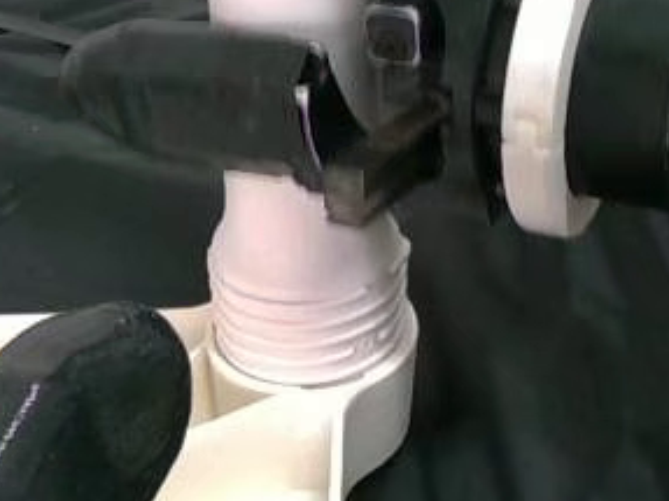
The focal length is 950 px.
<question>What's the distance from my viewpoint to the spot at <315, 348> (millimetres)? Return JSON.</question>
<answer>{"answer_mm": 240}</answer>
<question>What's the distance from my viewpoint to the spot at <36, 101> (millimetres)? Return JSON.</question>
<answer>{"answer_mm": 470}</answer>
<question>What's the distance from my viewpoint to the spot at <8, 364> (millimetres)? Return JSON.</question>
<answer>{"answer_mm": 79}</answer>
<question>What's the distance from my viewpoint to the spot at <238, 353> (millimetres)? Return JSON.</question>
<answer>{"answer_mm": 248}</answer>
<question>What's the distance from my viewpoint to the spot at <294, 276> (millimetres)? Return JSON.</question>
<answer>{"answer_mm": 235}</answer>
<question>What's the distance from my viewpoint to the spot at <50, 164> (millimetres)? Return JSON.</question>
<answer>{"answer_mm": 415}</answer>
